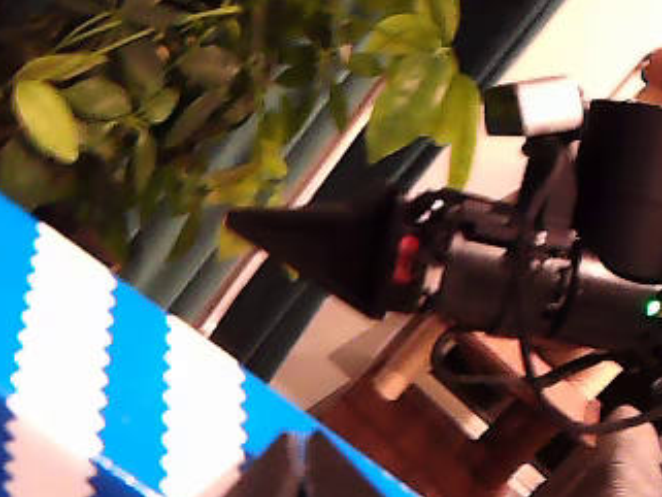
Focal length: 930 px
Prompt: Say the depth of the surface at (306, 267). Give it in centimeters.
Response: 43.2cm

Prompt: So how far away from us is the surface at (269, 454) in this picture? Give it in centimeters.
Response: 12.1cm

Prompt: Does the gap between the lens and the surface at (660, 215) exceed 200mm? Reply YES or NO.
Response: YES

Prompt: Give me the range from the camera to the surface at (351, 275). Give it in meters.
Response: 0.429m

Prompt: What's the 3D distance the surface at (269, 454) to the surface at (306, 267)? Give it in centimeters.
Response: 31.2cm

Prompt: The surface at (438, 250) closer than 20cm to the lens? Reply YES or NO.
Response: NO

